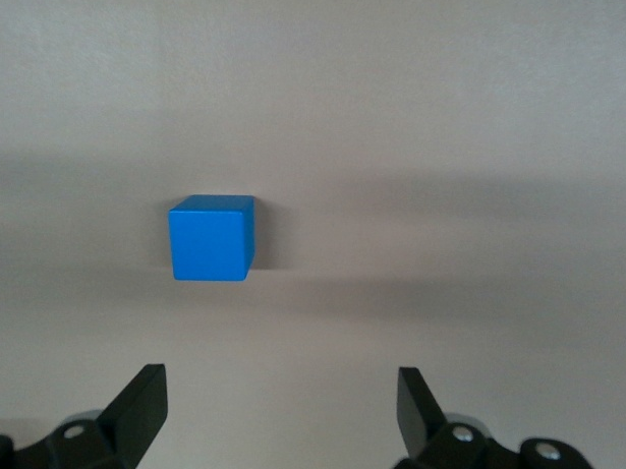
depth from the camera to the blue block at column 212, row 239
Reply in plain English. I'd say 25.7 cm.
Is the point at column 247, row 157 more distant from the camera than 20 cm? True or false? True
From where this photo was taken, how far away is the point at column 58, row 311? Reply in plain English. Roughly 32.6 cm from the viewpoint.
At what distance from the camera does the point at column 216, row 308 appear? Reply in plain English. Roughly 32.6 cm from the viewpoint.
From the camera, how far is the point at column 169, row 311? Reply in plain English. Maybe 32.7 cm.
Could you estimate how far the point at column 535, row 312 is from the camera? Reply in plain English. Its depth is about 33.0 cm.
